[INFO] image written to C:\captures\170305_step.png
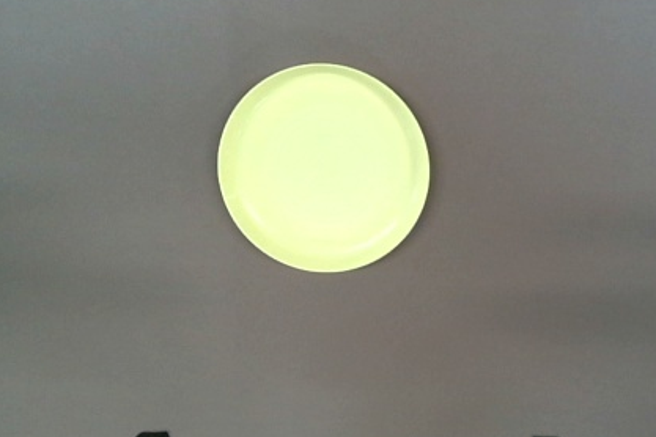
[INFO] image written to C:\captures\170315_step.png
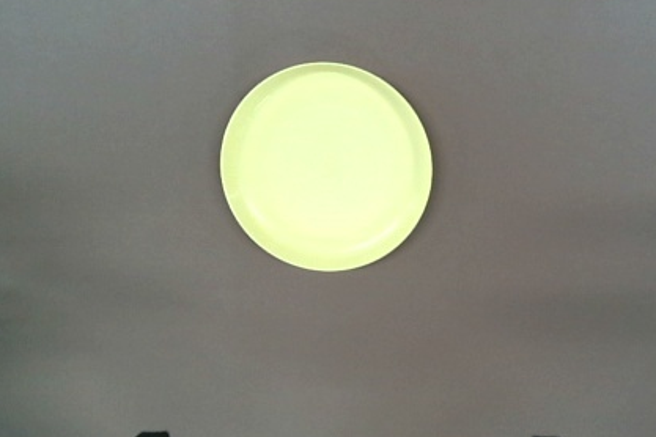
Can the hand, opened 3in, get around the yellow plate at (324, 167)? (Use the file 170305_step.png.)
No
